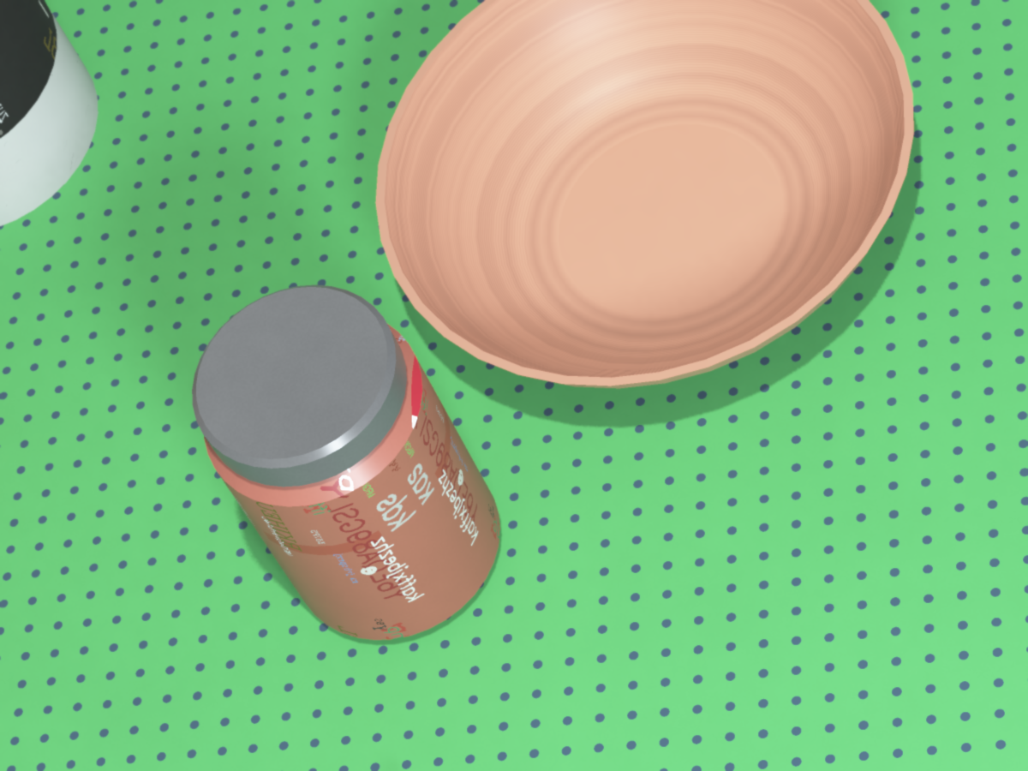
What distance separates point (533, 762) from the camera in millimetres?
1116

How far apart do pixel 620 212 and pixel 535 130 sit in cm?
4.4

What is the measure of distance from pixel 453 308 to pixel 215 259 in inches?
4.52

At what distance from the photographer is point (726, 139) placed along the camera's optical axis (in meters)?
1.216

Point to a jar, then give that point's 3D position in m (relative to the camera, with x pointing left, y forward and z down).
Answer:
[345,462], at (0.050, 1.068, 0.023)

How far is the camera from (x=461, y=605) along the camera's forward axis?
1145mm

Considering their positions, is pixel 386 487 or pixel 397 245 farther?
pixel 397 245

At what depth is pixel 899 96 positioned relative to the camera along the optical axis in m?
1.159

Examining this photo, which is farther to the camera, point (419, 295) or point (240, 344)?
point (419, 295)

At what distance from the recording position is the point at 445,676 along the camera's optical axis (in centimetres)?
114.1

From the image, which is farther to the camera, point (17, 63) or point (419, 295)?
point (17, 63)

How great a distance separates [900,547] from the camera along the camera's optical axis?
3.677 ft

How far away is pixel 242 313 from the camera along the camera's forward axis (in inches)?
43.11

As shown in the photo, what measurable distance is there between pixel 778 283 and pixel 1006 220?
77mm

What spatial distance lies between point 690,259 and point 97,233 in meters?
0.221

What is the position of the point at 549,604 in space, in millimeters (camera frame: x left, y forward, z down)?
(-11, 1145, 69)

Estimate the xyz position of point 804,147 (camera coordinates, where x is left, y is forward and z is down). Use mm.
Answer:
(-97, 1203, -79)

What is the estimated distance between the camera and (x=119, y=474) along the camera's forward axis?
3.992 ft
